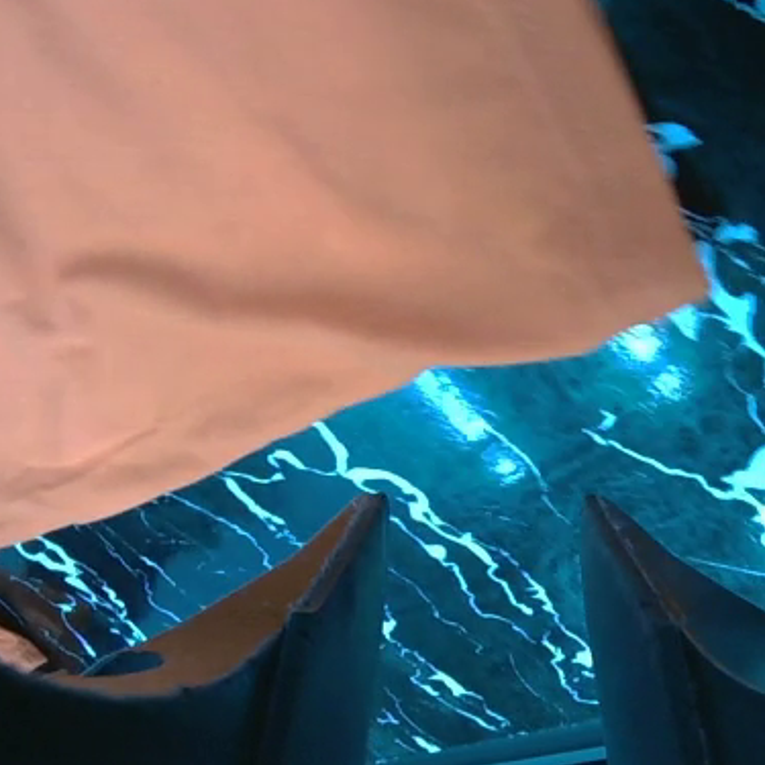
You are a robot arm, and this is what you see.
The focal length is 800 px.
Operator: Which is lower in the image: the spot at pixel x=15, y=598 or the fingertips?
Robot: The spot at pixel x=15, y=598
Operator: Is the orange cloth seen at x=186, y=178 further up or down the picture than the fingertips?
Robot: Up
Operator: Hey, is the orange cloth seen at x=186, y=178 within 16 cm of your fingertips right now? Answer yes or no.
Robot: Yes
